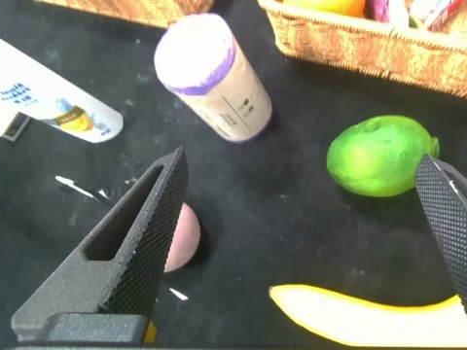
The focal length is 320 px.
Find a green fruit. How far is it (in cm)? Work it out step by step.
Position in the image: (376, 151)
Edge pixels: (349, 190), (412, 120)
Span in pixels = sqrt((412 - 349)**2 + (190 - 120)**2) = 94 px
True span ~ 6.9 cm
Depth = focal length * true span / span in pixels = 320 * 6.9 / 94 = 23.5 cm
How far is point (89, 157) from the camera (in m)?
0.377
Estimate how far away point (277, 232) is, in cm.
28.8
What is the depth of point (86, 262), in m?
0.076
